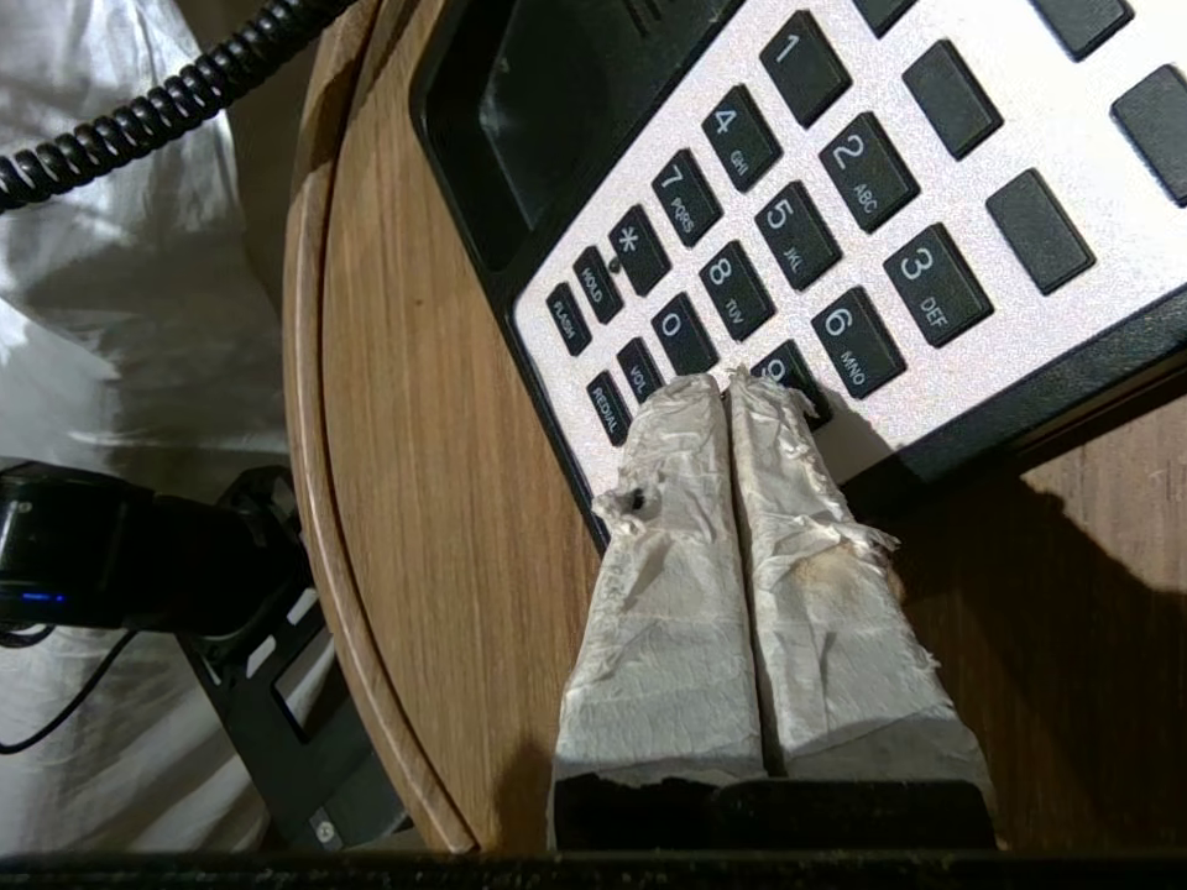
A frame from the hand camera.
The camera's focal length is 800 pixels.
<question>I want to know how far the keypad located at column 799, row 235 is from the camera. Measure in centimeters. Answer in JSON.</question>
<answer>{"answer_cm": 12.7}</answer>
